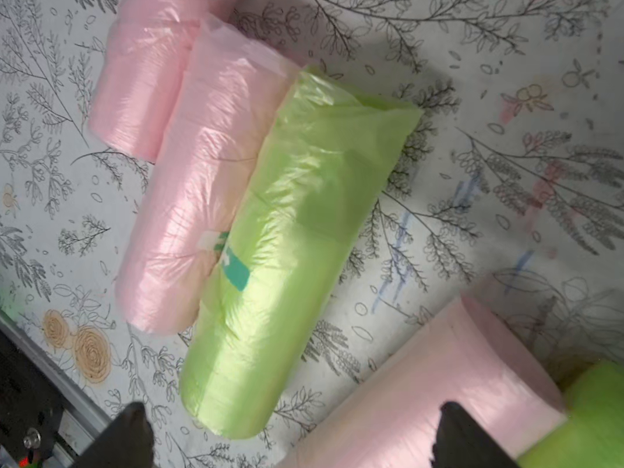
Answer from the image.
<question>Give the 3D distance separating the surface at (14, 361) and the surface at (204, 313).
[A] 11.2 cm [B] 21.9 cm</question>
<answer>[B]</answer>
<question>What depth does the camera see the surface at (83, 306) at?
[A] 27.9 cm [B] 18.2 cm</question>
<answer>[A]</answer>
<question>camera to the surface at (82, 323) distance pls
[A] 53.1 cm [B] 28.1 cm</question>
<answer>[B]</answer>
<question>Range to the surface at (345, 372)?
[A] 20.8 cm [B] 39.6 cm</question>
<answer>[A]</answer>
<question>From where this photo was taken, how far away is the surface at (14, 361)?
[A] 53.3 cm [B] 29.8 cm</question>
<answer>[B]</answer>
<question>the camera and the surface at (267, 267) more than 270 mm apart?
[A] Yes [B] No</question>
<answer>[B]</answer>
